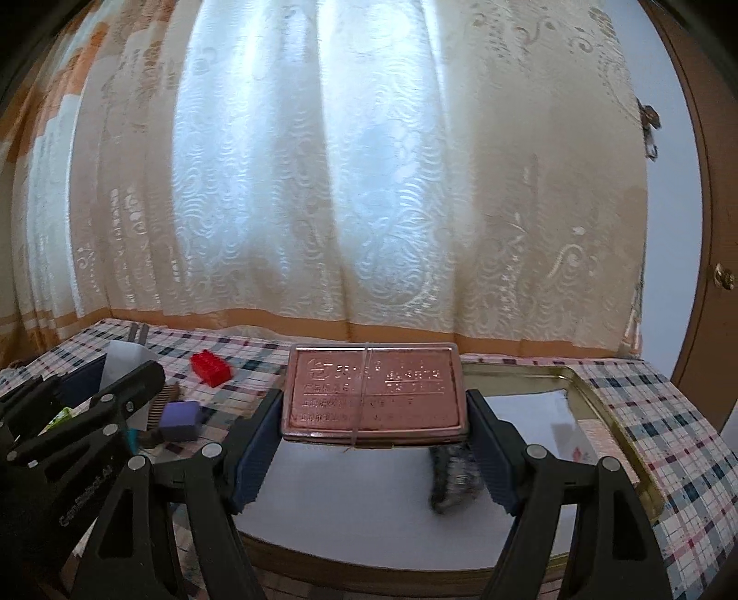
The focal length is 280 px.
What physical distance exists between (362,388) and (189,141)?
0.44 metres

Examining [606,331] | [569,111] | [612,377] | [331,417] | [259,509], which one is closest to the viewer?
[331,417]

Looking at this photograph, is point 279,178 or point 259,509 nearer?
point 259,509

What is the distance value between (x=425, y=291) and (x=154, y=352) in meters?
0.42

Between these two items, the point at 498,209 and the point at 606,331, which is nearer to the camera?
the point at 498,209

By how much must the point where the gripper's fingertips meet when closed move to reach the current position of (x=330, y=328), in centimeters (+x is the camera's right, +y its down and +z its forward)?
(-6.0, -2.1, 27.2)

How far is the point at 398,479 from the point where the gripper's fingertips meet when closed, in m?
0.10

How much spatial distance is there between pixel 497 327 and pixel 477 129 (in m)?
0.27

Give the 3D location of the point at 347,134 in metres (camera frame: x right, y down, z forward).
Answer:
(-0.032, -0.229, 0.299)

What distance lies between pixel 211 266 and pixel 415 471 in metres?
0.41

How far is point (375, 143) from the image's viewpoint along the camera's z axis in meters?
0.29

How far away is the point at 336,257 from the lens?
1.181 ft

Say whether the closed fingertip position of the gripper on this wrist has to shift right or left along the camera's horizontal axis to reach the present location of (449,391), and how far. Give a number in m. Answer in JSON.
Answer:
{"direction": "right", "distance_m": 0.029}

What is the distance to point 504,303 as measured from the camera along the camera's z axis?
349mm

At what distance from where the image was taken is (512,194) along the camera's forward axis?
0.959 feet

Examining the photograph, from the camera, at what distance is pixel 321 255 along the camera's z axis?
0.35 metres

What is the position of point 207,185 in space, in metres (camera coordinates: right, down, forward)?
(-0.251, -0.201, 0.343)

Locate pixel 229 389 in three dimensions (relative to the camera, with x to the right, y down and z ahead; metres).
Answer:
(-0.164, 0.082, 0.289)

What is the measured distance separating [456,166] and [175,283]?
470 millimetres

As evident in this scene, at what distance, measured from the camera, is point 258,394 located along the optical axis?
285 millimetres

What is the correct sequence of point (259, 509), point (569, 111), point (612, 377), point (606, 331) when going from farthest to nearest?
point (606, 331) > point (612, 377) > point (569, 111) > point (259, 509)

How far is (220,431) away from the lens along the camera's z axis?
225 millimetres

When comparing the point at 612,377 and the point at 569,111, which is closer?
the point at 569,111

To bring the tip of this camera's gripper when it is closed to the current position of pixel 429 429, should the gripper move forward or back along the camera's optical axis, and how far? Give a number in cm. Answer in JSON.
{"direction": "back", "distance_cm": 3.4}

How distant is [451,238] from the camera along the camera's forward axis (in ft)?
1.07

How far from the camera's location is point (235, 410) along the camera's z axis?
0.843 ft

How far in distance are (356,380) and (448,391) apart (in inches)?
1.44
